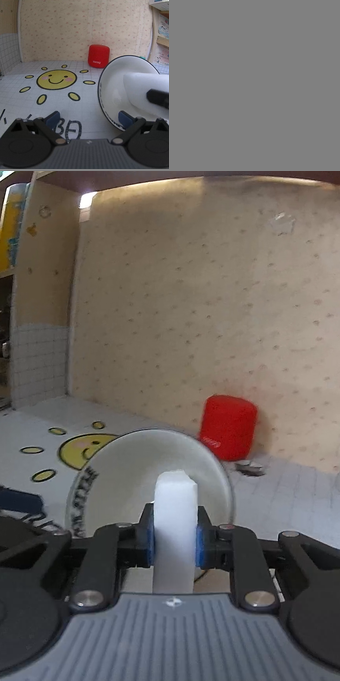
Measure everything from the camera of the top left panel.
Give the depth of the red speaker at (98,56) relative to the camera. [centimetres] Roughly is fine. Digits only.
32

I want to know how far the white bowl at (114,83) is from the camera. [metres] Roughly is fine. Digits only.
0.14

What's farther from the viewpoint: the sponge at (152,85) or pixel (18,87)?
pixel (18,87)

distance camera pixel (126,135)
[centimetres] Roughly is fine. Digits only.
6

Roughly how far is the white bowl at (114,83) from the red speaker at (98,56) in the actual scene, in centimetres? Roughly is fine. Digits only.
20

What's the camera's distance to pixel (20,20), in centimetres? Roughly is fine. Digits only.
28

